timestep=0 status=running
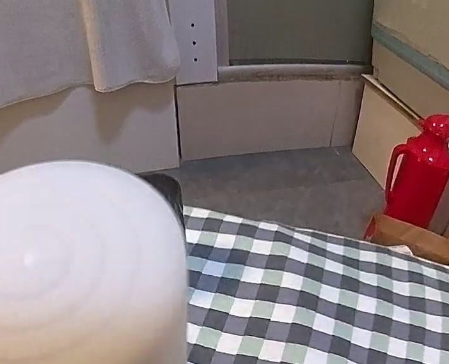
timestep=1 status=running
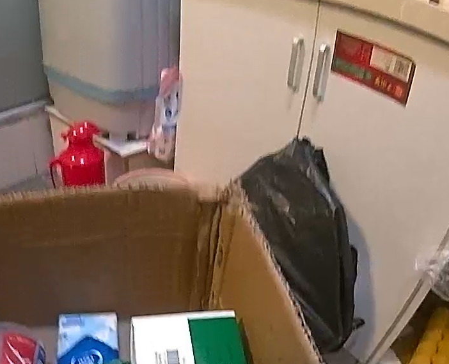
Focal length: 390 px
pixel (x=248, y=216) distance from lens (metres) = 0.275
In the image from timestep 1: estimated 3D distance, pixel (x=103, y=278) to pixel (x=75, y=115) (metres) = 0.958
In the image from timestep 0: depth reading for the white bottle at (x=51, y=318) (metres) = 0.039
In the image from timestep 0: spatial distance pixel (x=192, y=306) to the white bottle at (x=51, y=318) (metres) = 0.147
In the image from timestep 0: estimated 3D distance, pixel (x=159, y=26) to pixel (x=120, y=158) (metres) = 0.403
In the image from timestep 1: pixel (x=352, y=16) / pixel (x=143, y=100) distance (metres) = 0.608
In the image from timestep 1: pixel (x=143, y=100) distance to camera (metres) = 1.026
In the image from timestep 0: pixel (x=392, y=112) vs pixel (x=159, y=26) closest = pixel (x=159, y=26)
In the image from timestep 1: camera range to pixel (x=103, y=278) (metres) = 0.310
